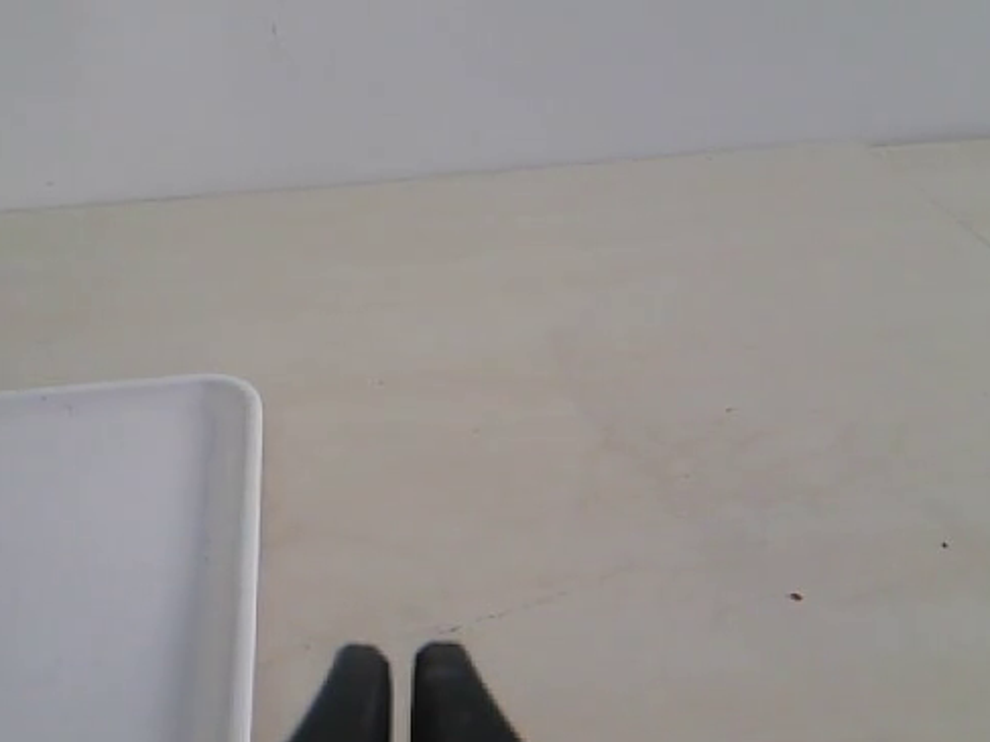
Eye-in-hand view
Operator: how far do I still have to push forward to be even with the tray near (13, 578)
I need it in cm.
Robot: 23.1
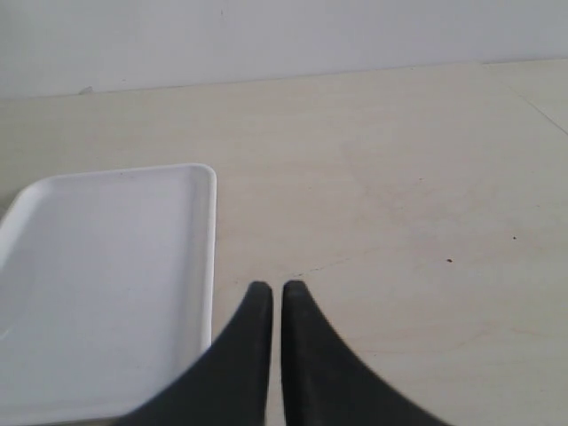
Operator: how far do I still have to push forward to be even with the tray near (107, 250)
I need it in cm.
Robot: 23.3
